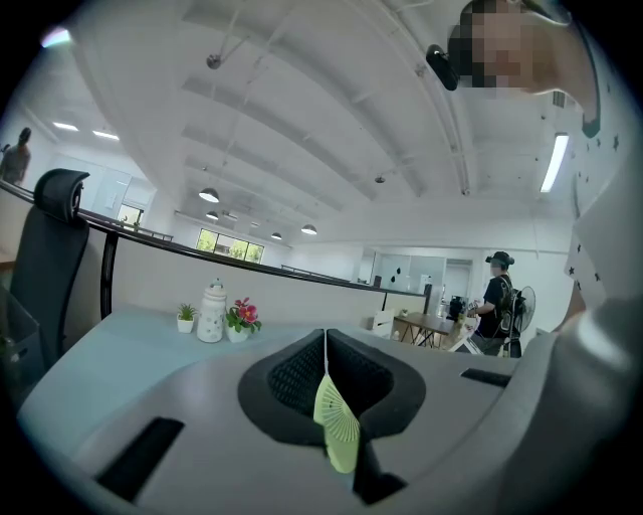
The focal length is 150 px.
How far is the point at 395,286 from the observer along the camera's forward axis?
502.6cm

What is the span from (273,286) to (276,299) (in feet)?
0.217

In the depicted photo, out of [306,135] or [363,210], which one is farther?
[363,210]

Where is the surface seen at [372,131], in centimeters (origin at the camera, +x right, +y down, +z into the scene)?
(85.7, -215.1, 213.4)

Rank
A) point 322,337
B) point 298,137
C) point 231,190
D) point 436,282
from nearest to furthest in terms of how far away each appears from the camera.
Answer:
point 322,337, point 298,137, point 436,282, point 231,190

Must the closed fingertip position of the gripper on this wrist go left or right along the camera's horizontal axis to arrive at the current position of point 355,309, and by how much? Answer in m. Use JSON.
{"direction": "right", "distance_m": 0.230}

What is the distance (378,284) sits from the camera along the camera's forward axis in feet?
13.219

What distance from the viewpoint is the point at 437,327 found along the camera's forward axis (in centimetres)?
128.9

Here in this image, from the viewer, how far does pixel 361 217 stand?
493.6 cm

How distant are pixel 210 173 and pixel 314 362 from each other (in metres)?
5.370

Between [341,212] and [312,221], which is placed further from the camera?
[312,221]

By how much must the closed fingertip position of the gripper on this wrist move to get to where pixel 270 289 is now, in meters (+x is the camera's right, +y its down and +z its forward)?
(-0.247, 0.104, 0.556)

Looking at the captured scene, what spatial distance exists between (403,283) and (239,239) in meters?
5.971

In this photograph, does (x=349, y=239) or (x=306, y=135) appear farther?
(x=349, y=239)

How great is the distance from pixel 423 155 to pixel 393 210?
1934mm

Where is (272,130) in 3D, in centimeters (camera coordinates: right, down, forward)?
(-101.7, -254.0, 248.9)

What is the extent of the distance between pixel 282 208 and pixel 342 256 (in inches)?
115.69

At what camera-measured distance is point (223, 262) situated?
0.545 metres

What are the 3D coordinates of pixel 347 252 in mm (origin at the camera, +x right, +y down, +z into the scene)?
(847, -71, 5231)

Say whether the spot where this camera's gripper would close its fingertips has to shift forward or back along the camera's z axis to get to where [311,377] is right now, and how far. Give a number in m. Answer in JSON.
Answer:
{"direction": "back", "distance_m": 0.029}

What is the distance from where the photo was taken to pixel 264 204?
17.787ft

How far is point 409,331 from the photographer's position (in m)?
1.465

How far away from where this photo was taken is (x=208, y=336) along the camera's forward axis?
0.355 m

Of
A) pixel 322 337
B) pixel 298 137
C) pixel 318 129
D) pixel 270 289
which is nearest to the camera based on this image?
pixel 322 337

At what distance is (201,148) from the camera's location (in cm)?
273.4

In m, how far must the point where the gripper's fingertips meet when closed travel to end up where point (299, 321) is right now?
0.734

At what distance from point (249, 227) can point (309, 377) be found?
5821mm
